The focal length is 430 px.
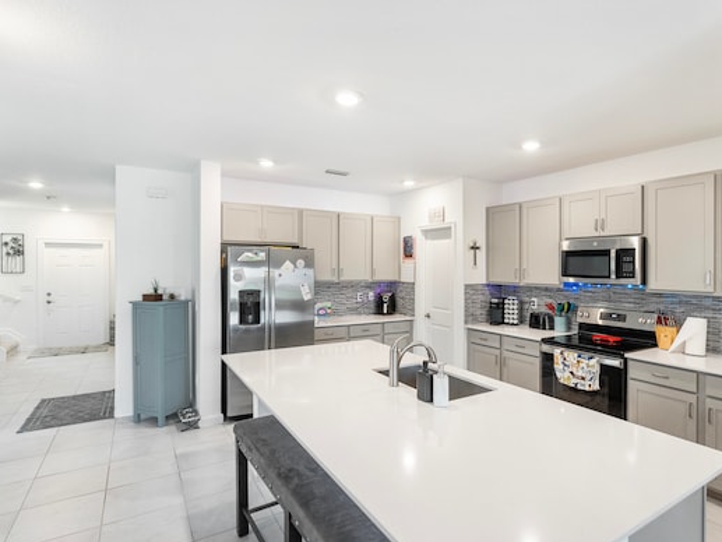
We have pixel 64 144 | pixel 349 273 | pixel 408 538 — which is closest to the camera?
pixel 408 538

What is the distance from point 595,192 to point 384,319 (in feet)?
8.98

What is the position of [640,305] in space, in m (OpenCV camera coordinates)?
(2.44, 0.30, 3.56)

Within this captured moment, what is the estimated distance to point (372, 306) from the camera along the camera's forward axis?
579 centimetres

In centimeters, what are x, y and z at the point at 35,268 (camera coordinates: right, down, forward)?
(-564, -4, 788)

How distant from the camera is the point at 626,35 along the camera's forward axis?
1737mm

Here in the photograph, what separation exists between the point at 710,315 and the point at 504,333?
1648 millimetres

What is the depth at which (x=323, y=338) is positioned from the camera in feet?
15.9

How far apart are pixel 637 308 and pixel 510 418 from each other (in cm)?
252

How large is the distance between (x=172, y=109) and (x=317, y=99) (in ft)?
3.15

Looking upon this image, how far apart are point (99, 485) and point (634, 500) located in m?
3.37

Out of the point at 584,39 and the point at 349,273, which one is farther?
the point at 349,273

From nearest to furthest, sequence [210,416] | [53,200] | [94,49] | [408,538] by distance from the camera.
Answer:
[408,538] → [94,49] → [210,416] → [53,200]

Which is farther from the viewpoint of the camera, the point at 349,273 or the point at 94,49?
the point at 349,273

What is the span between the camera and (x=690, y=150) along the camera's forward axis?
314cm

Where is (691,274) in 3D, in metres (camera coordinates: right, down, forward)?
(2.41, 0.03, 2.93)

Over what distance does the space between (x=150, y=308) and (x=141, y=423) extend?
1.13 meters

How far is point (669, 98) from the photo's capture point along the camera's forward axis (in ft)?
7.70

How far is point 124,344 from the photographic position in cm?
447

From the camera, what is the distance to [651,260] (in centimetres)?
319

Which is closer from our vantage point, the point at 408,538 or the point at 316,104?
the point at 408,538

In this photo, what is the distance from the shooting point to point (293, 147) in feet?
11.7

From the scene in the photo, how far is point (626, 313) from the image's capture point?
11.9 ft
